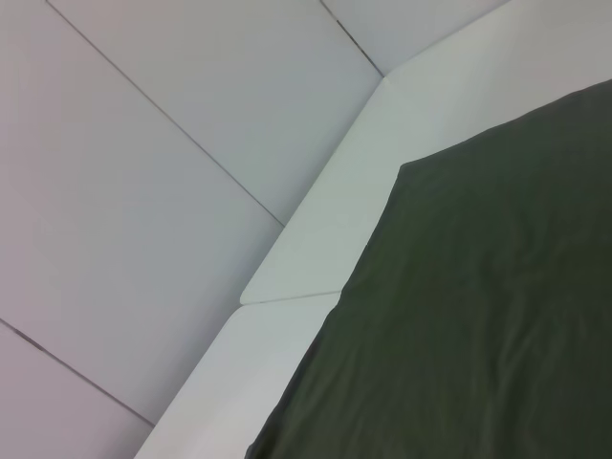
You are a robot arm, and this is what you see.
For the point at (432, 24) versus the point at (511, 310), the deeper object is the point at (432, 24).
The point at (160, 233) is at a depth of 90.7 cm.
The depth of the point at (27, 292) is 79.6 cm.
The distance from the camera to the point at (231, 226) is 97.6 cm.
